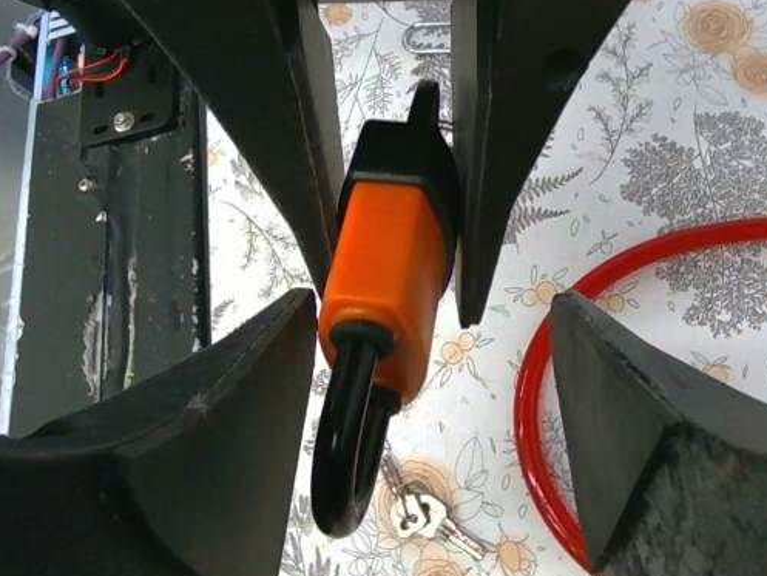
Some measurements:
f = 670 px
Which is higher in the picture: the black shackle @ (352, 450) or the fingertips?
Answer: the fingertips
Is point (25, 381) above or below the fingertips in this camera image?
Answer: below
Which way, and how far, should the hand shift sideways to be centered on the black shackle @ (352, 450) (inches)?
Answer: 0.5 inches to the left
